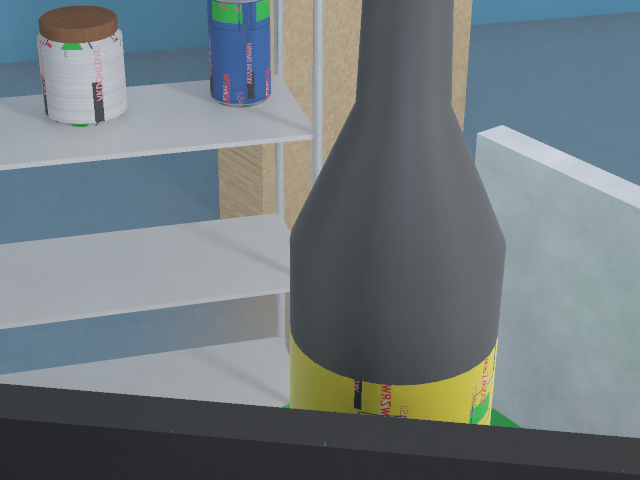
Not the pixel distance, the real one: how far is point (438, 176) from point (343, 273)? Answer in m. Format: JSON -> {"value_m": 0.044}
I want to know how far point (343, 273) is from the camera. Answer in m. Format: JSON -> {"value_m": 0.400}
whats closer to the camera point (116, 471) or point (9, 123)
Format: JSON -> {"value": "point (116, 471)"}
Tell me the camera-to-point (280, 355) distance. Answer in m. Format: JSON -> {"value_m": 1.528}
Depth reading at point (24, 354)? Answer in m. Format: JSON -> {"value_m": 2.169}
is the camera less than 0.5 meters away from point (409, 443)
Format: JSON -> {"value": true}
